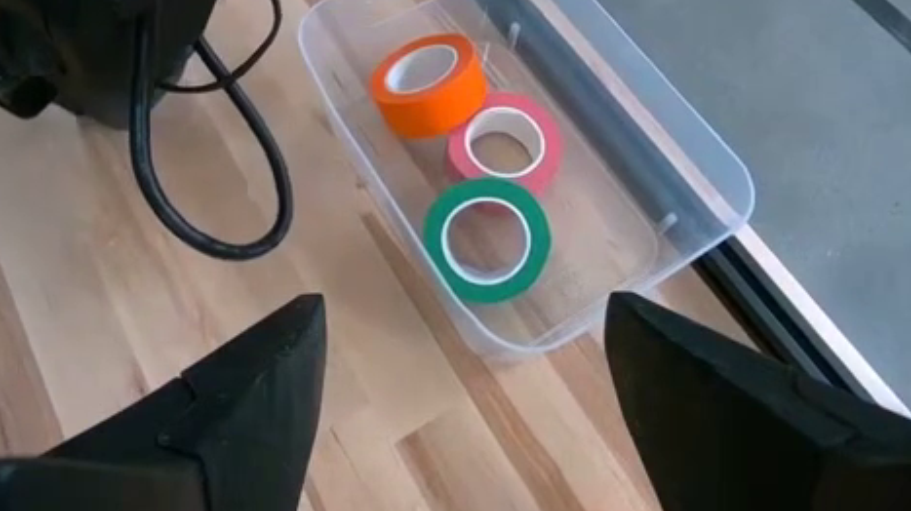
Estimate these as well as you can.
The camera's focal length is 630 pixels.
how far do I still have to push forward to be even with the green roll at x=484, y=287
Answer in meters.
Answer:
About 0.175 meters
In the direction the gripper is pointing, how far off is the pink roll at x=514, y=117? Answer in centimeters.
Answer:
About 24.7 centimeters
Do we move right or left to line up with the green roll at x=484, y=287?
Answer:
Right
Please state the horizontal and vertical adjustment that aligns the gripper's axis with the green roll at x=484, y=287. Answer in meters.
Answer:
0.022 meters right, 0.086 meters down
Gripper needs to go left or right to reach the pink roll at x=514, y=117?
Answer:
Right
